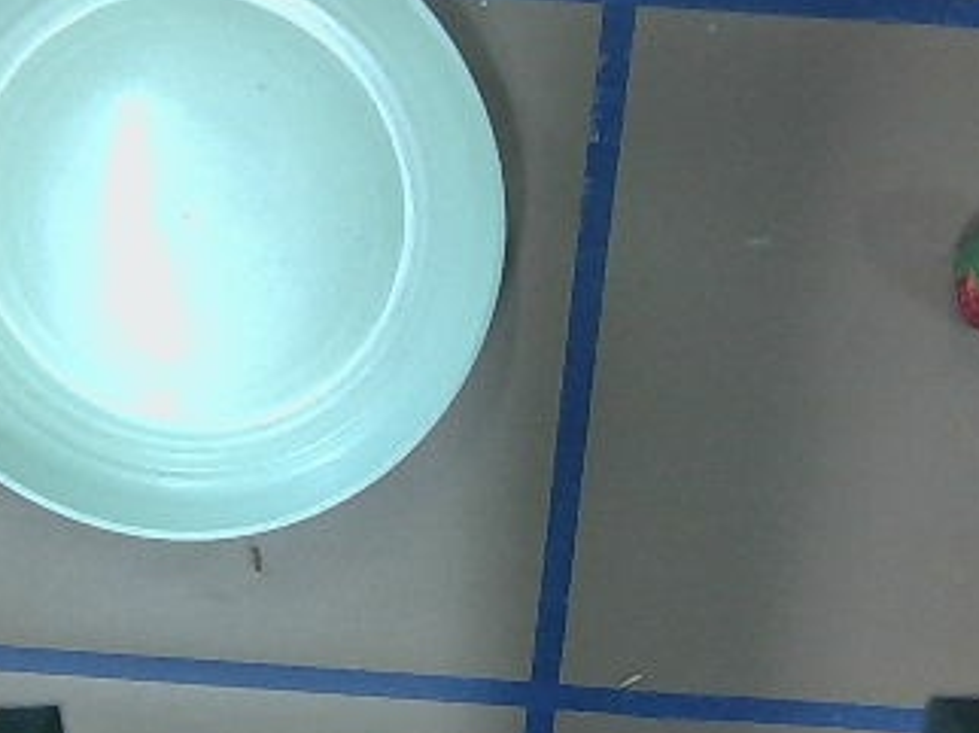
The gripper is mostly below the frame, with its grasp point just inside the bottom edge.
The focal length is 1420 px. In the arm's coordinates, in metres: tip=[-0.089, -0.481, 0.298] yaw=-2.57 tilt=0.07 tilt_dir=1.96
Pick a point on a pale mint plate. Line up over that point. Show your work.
Pale mint plate: at (177, 205)
Going straight down, the gripper lands at: (458, 259)
Error right in the picture ≈ -0.086 m
Error up in the picture ≈ 0.016 m
Picture right, in the arm's axes = (cos(yaw), sin(yaw)) = (cos(-2.57), sin(-2.57)) = (-0.841, -0.541)
Picture up, in the arm's axes = (-sin(yaw), cos(yaw)) = (0.541, -0.841)
Move = error right · picture right + error up · picture up = -0.086 · (-0.841, -0.541) + 0.016 · (0.541, -0.841) = (0.081, 0.033) m
Target = tip + move = (-0.089, -0.481) + (0.081, 0.033) = (-0.008, -0.448) m
Length of the move = √(0.081² + 0.033²) = 0.087 m
Lined up before moving (within 0.02 m)? 0.087 ≥ 0.02, so no
